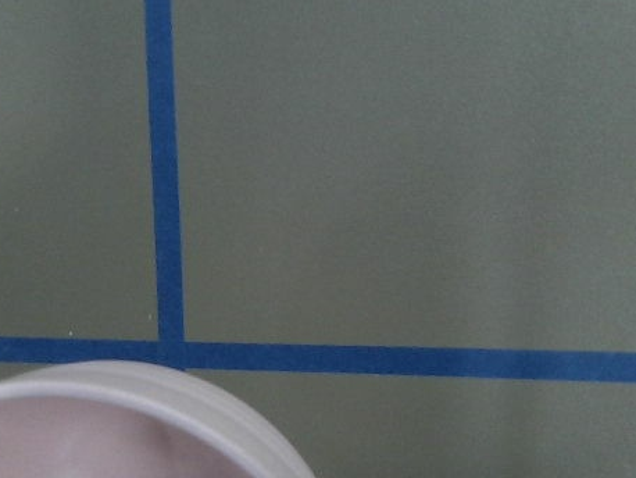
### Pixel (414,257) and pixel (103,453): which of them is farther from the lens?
pixel (414,257)

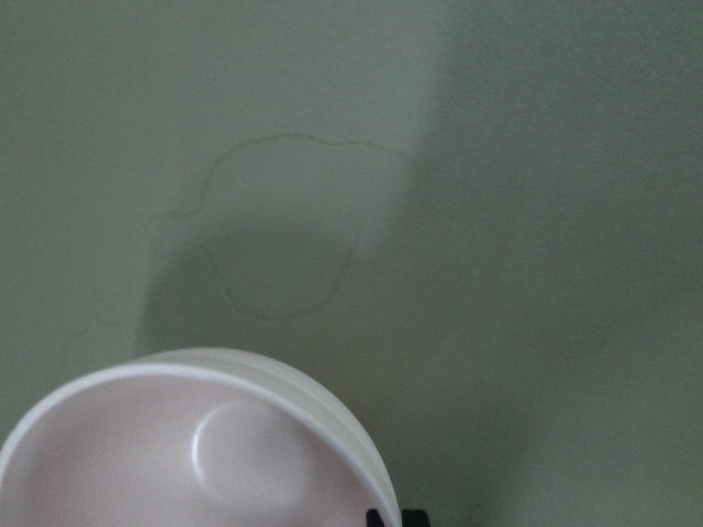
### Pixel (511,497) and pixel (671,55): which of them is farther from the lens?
pixel (511,497)

